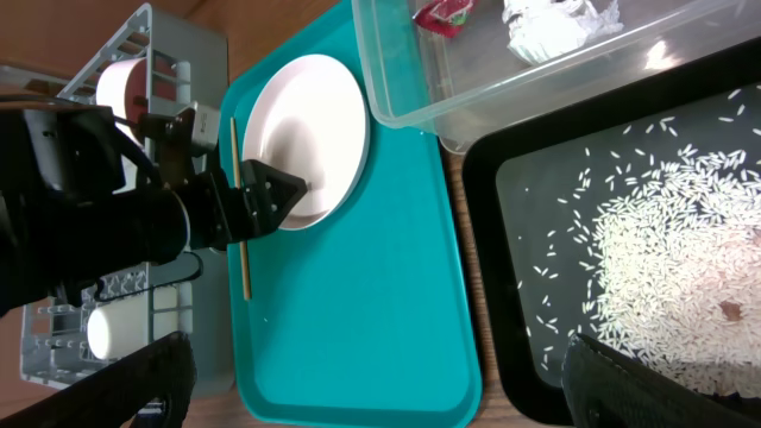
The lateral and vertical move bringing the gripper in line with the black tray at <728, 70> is 0.186m right and 0.055m up.
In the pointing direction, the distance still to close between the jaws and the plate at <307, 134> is 0.347m.
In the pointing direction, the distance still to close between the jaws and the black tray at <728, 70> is 0.146m.
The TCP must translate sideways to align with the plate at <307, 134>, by 0.079m left.
